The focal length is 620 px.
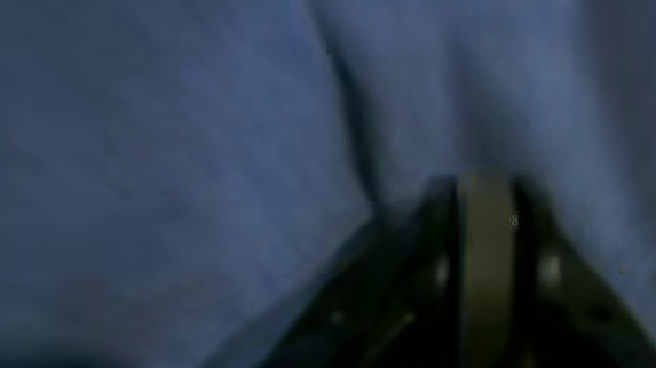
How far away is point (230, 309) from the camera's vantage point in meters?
0.128

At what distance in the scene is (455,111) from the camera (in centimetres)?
14.0

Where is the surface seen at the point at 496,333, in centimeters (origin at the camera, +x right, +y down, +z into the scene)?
(2.7, 2.4, 9.5)

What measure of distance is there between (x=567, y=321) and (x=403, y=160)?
0.215 feet

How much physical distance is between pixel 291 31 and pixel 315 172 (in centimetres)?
3.0

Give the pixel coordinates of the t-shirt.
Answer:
[85,65]

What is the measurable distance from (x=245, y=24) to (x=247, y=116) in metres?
0.019

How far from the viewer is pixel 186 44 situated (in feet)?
0.446

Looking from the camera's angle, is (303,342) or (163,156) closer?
(303,342)

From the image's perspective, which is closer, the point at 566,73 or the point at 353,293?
the point at 353,293

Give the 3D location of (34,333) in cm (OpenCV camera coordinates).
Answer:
(-5.1, 2.7, 12.5)

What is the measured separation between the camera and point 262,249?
0.131m

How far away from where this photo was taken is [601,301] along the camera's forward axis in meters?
0.078

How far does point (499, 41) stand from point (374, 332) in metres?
0.089

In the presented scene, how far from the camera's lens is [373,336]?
0.080 metres

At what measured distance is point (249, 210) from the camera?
132 millimetres

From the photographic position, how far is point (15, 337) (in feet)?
0.407
